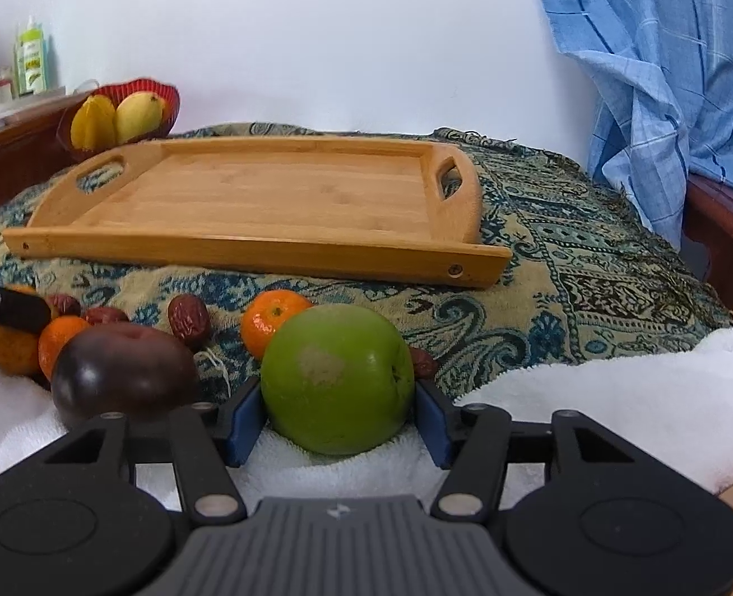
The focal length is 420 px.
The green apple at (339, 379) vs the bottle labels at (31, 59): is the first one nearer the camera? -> Yes
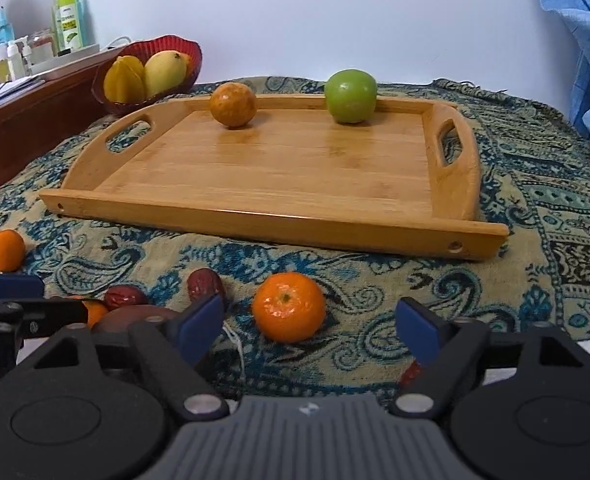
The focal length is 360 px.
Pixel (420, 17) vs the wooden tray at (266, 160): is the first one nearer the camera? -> No
